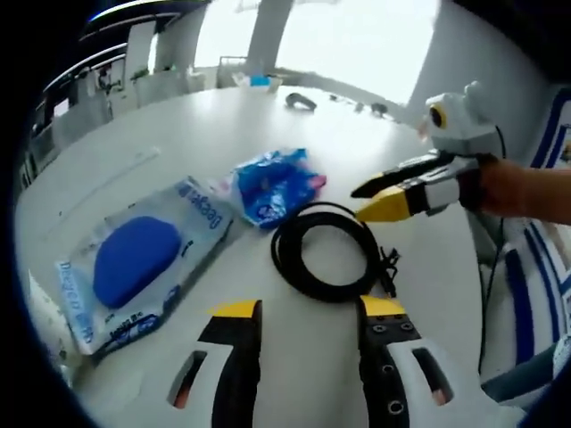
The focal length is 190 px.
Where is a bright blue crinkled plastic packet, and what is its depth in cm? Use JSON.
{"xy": [277, 183], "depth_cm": 23.1}
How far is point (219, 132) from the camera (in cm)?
34.2
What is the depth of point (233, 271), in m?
0.153
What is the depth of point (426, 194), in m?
0.120
